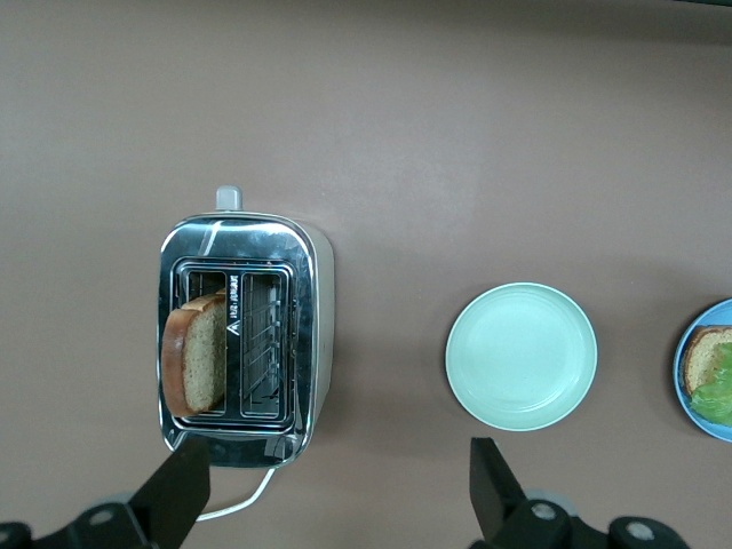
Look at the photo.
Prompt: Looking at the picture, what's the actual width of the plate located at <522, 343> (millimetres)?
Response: 196 mm

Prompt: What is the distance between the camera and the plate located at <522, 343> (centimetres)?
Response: 58.9 cm

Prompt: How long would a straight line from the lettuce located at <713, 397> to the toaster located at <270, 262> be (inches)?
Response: 23.2 in

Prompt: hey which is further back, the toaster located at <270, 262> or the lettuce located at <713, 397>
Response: The lettuce

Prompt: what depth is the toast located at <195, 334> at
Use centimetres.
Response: 38.9 cm

